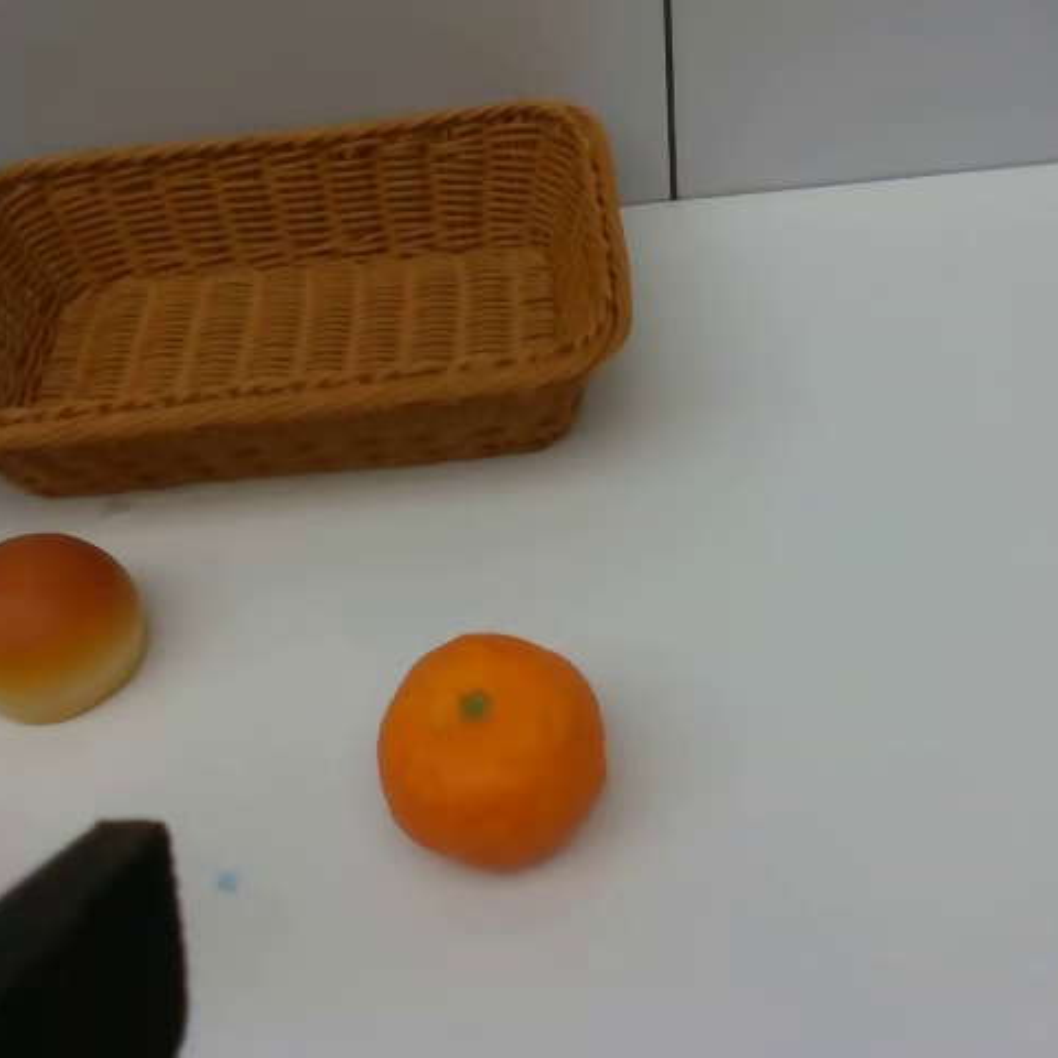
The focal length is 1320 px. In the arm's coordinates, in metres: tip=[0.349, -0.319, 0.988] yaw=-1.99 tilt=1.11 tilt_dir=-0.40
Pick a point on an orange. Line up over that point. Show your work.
Orange: pixel (492, 761)
Spot straight below the gripper: below the image
Gap right in the image ≈ -0.044 m
Gap up in the image ≈ 0.155 m
Image right, in the arm's axes = (cos(yaw), sin(yaw)) = (cos(-1.99), sin(-1.99)) = (-0.407, -0.913)
Image up, in the arm's axes = (-sin(yaw), cos(yaw)) = (0.913, -0.407)
Move = gap right * image right + gap up * image up = -0.044 * (-0.407, -0.913) + 0.155 * (0.913, -0.407) = (0.159, -0.023) m
Target = tip + move = (0.349, -0.319) + (0.159, -0.023) = (0.508, -0.342) m
Length of the move = sqrt(0.159^2 + (-0.023)^2) = 0.161 m
Lined up before the move (within 0.02 m)? 0.161 >= 0.02, so no
